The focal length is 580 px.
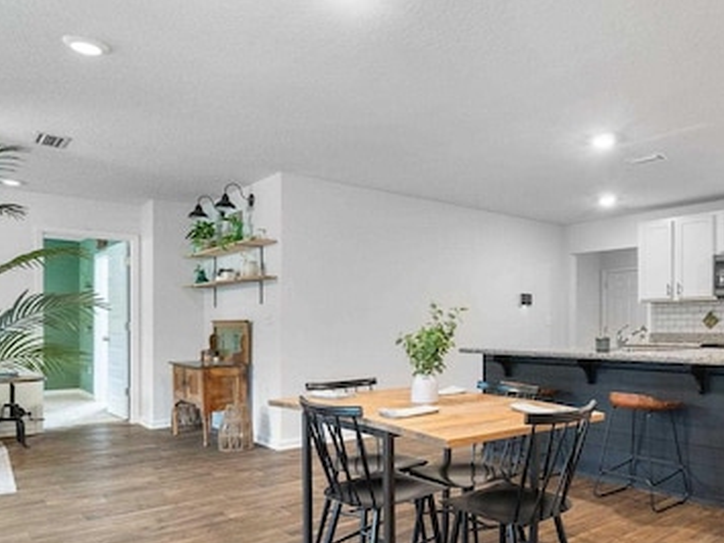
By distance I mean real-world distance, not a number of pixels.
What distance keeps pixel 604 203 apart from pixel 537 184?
1262mm

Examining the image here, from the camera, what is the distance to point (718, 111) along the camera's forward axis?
350 cm

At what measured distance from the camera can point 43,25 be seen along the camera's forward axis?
3.12m

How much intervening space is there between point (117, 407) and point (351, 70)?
6.17 m

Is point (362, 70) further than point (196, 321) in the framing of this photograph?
No

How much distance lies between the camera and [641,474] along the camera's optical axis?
3.69 metres

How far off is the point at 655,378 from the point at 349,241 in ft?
10.6

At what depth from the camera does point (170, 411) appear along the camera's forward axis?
693 cm

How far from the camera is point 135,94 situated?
3.90 m

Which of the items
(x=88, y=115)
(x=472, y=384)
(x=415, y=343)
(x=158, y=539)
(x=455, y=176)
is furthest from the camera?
(x=472, y=384)

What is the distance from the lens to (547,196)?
6180 mm

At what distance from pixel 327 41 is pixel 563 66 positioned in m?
1.22

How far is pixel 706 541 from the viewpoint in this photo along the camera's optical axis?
2.67 metres

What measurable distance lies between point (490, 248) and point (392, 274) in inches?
62.6

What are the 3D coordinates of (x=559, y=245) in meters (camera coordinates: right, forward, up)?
(2.80, 7.83, 0.36)

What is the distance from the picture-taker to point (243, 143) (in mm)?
4759

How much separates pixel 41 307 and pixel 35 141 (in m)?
2.60

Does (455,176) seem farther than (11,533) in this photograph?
Yes

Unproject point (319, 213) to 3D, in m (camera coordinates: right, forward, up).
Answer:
(-0.35, 5.73, 0.52)

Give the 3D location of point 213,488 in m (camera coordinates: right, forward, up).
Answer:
(-1.03, 4.23, -1.56)

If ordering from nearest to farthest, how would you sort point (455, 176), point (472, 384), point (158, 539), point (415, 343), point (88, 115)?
point (415, 343), point (158, 539), point (88, 115), point (455, 176), point (472, 384)

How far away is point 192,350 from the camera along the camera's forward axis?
7.19 meters
